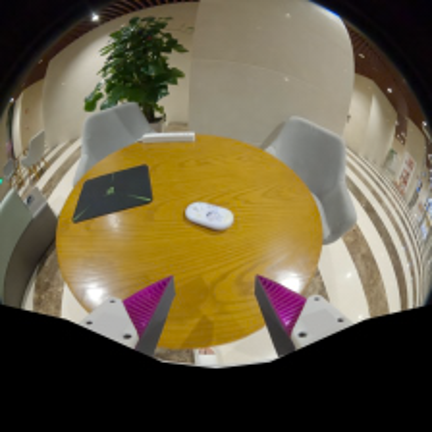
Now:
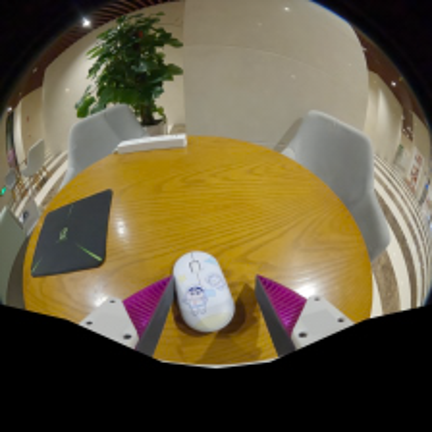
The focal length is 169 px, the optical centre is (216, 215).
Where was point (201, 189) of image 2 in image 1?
[208, 167]
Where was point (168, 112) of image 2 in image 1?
[167, 111]
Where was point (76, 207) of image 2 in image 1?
[117, 175]
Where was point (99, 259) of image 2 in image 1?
[148, 199]
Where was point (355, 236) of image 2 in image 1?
[307, 198]
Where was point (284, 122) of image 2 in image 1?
[269, 125]
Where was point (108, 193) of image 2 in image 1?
[145, 167]
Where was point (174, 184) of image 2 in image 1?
[191, 163]
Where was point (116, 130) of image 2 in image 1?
[127, 124]
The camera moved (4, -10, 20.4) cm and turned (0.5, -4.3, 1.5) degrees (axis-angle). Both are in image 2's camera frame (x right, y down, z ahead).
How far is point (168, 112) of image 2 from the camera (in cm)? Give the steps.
Same point in image 1: (167, 111)
Lens distortion: too large to triangulate
Depth: about 314.9 cm
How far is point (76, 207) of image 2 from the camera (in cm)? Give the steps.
Same point in image 1: (117, 175)
Lens distortion: too large to triangulate
Depth: about 29.3 cm
